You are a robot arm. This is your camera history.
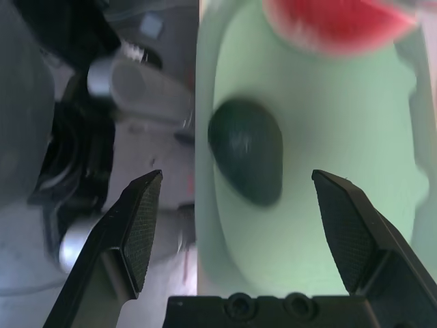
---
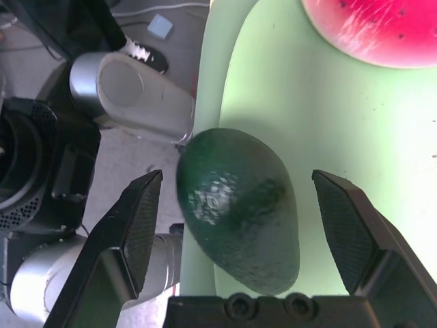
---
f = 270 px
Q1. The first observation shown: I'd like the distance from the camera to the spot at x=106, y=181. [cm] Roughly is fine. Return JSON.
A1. {"result_cm": 39}

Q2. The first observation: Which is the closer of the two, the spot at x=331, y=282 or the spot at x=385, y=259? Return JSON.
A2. {"result": "spot at x=385, y=259"}

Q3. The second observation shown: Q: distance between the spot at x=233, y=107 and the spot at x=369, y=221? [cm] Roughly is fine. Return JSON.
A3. {"result_cm": 10}

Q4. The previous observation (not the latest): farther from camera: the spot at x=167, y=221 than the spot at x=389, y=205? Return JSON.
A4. {"result": true}

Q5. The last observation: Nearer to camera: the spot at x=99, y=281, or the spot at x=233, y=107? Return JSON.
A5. {"result": "spot at x=99, y=281"}

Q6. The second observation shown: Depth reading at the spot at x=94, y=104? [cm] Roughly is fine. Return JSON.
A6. {"result_cm": 32}

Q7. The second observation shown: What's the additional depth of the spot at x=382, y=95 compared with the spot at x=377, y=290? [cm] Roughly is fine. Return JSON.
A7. {"result_cm": 8}

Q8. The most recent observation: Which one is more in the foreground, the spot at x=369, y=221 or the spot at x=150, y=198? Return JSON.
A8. {"result": "spot at x=369, y=221"}

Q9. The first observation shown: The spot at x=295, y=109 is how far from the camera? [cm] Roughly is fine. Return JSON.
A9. {"result_cm": 22}

